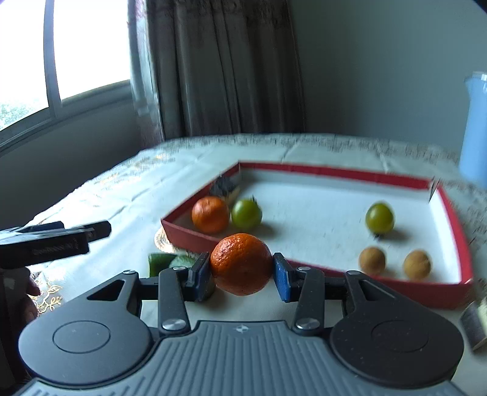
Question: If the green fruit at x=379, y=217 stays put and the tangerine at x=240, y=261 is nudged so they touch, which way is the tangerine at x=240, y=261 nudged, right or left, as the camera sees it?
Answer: right

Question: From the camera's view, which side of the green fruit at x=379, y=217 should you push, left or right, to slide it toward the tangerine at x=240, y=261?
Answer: right

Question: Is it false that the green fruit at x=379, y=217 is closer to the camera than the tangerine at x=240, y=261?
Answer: yes

